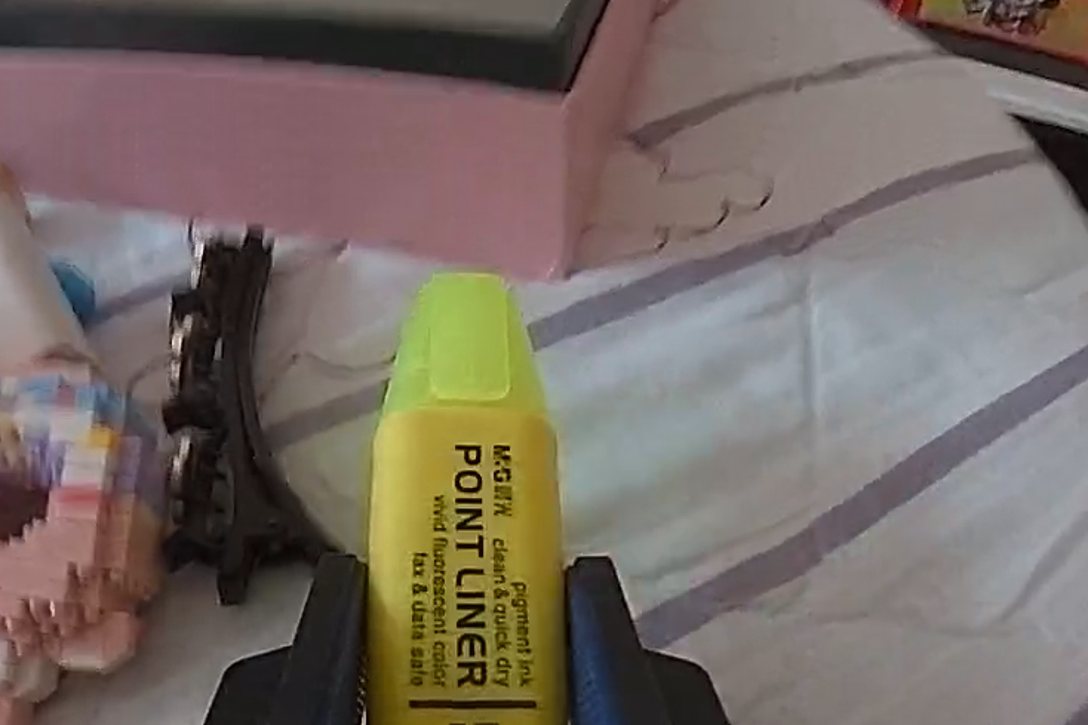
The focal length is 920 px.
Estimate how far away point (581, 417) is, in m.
0.174
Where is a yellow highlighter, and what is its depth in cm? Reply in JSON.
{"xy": [463, 476], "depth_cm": 11.2}
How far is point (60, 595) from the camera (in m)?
0.128
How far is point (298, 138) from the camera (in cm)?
19.9
